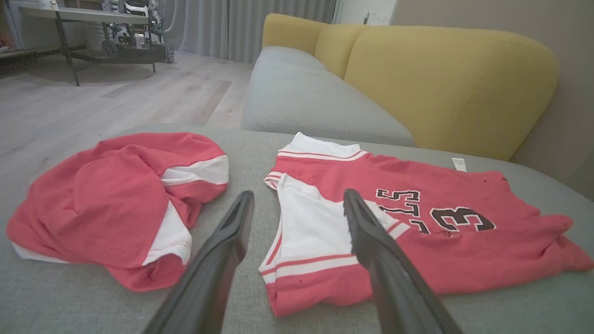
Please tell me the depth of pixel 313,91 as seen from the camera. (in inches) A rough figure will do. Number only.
33
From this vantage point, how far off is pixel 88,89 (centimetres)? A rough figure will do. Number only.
145
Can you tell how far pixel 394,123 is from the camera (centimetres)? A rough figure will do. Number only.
77
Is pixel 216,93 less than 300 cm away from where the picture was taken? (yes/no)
yes
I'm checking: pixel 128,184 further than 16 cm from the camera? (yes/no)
yes
